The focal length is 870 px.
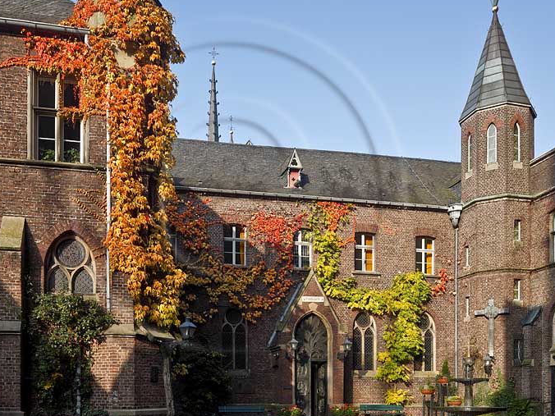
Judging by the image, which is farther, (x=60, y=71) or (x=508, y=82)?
(x=508, y=82)

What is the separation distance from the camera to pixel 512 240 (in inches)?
1250

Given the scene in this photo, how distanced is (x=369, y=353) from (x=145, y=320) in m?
14.8

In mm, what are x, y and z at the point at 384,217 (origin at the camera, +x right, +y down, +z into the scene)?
(4229, 387, 34861)

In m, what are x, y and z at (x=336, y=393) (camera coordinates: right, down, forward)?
(2.11, 6.69, 31.79)

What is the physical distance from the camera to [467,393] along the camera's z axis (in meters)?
20.2

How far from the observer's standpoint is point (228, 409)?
88.8 ft

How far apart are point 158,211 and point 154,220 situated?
327mm

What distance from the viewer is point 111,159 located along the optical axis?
814 inches

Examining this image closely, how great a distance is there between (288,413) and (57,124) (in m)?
14.5

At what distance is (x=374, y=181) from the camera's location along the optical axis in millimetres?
36010

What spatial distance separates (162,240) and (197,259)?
10.3 metres

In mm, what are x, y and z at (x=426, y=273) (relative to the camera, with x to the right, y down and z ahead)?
(5931, 2617, 35283)

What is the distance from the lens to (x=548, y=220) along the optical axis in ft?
101

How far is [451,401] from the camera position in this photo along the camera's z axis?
30.5 m

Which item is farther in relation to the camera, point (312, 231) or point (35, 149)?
point (312, 231)

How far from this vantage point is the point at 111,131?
20.8 meters

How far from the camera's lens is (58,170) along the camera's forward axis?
66.5ft

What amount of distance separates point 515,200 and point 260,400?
459 inches

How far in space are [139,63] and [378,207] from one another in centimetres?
1570

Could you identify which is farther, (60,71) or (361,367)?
(361,367)
